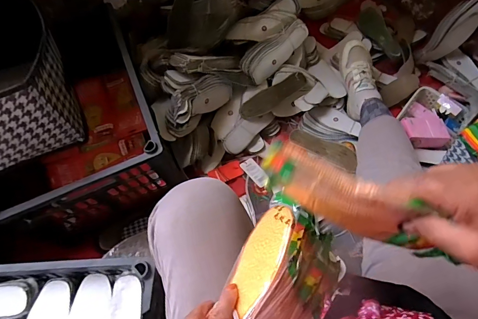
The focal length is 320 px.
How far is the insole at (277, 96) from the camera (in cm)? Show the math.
Edge pixels: (242, 117), (303, 74)
Real size ≈ 21.4 cm
Size in the image = √((303 − 242)² + (117 − 74)²) = 75 px
Distance from the camera = focal length × real size / size in the image = 320 × 21.4 / 75 = 91.3 cm
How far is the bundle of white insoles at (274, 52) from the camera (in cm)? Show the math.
Edge pixels: (247, 75), (303, 22)
Real size ≈ 23.0 cm
Size in the image = √((303 − 247)² + (75 − 22)²) = 77 px
Distance from the camera = focal length × real size / size in the image = 320 × 23.0 / 77 = 95.6 cm
